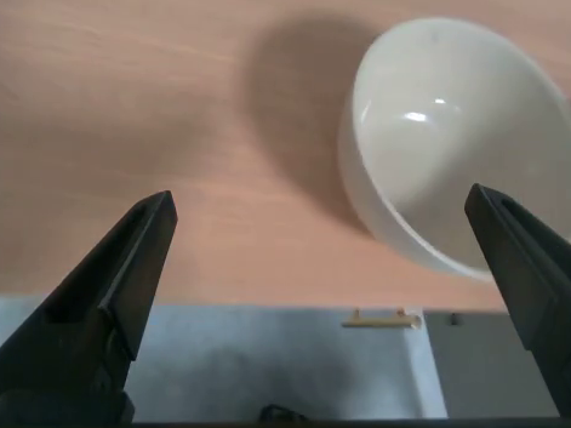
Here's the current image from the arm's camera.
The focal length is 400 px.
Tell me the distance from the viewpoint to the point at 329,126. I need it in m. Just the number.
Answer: 0.222
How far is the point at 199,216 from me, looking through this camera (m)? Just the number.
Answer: 0.186
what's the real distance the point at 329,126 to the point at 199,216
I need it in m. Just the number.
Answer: 0.090
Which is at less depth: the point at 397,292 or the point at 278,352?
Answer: point at 397,292
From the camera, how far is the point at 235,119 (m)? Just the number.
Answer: 0.206
